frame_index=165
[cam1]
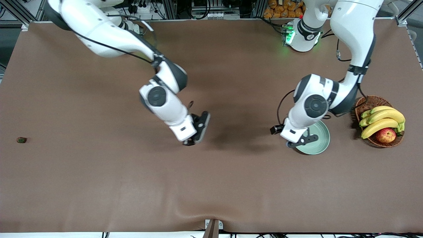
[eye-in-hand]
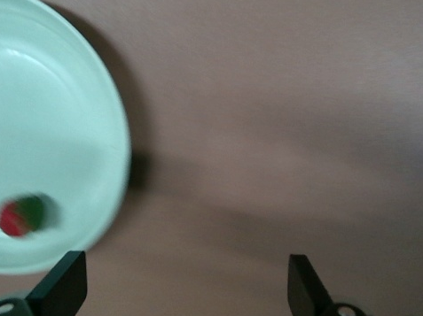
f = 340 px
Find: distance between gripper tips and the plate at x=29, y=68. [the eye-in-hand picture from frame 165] approximately 17.5 cm
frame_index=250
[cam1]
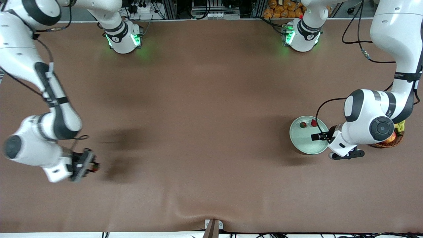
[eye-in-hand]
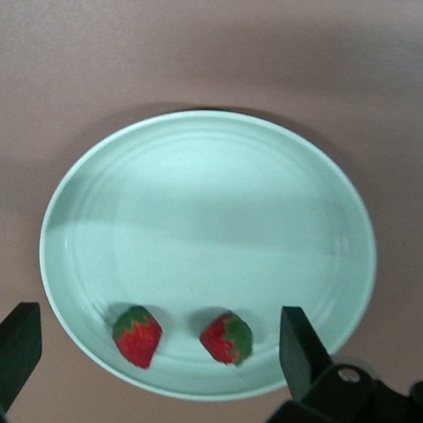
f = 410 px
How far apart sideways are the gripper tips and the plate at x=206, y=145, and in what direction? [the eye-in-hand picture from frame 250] right 2.1 cm
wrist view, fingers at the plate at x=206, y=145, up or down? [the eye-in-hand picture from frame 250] up
